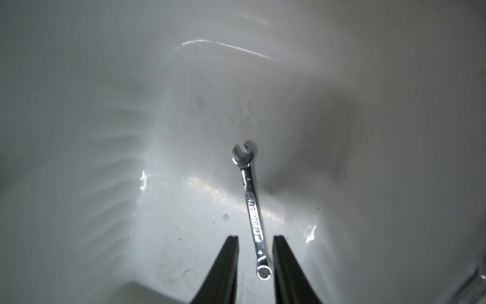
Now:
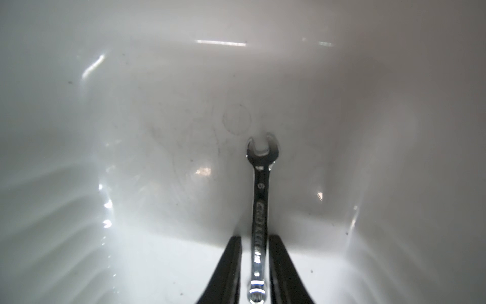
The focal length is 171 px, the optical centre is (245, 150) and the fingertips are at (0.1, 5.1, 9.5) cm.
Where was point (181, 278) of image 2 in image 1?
[184, 224]
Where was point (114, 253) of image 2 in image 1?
[143, 186]
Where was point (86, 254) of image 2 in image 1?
[129, 178]
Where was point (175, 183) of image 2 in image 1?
[203, 141]
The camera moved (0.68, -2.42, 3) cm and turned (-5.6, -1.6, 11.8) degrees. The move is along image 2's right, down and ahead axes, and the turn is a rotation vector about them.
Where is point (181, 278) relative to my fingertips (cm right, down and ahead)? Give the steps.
Same point in image 1: (184, 224)
Lens distortion: small
With the camera's turn undone = (184, 224) rotated by (5.6, 1.6, -11.8) degrees = (205, 214)
Parallax in y = 214 - 278 = -64 px
Pixels from centre = 214 - 150 = 64 px
Depth = (focal length * move down - pixels from centre * move ahead) / parallax = (171 * (-2.42) - 64 * 3) / (-64) = (-413.82 - 192) / (-64) = -605.82 / (-64) = 9.5 cm
Right of the camera: about -3.6 cm
Down from the camera: about 6.7 cm
From the fingertips = (right, down, depth) - fingertips = (-3.6, 6.7, 9.5) - (0.1, 5.1, 9.5) = (-3.7, 1.6, 0.0) cm
Between the fingers? maybe
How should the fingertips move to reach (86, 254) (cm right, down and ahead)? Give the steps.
Same point in image 1: (129, 178)
Lens distortion: small
With the camera's turn undone = (129, 178) rotated by (5.6, 1.6, -11.8) degrees = (144, 183)
Parallax in y = 183 - 254 = -71 px
Pixels from centre = 183 - 150 = 33 px
Depth = (focal length * move down - pixels from centre * move ahead) / parallax = (171 * (-2.42) - 33 * 3) / (-71) = (-413.82 - 99) / (-71) = -512.82 / (-71) = 7.2 cm
Right of the camera: about -6.7 cm
Down from the camera: about 4.1 cm
From the fingertips = (right, down, depth) - fingertips = (-6.7, 4.1, 7.2) - (0.1, 5.1, 9.5) = (-6.8, -1.0, -2.3) cm
Between the fingers? no
